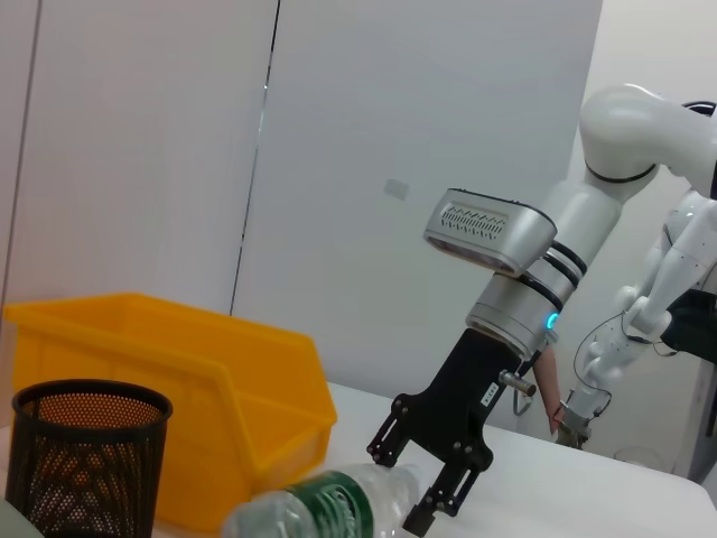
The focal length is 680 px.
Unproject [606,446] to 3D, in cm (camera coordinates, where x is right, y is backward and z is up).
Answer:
(86.9, -234.1, -59.5)

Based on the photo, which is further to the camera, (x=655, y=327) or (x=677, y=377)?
(x=677, y=377)

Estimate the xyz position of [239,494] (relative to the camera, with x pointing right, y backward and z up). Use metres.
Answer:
(-0.071, -0.439, -0.143)

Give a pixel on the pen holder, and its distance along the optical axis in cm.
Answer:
[84,450], 34.7 cm

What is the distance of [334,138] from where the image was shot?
0.896m

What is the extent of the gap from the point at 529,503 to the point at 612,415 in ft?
6.223

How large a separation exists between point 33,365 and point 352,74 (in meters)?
0.561

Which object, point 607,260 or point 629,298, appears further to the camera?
point 607,260

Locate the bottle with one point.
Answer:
[326,506]

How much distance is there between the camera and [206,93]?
77.4 centimetres

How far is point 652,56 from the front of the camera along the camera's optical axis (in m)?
2.273

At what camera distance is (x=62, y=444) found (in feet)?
1.132

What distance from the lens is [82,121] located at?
0.589 m

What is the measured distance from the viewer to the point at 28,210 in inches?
21.68

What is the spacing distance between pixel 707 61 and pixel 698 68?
0.117 ft

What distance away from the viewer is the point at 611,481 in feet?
2.294

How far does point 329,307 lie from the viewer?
906 mm

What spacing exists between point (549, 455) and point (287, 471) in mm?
371

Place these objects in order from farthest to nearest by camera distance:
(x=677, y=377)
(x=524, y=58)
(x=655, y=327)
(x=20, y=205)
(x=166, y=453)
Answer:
(x=677, y=377) > (x=655, y=327) > (x=524, y=58) > (x=20, y=205) > (x=166, y=453)
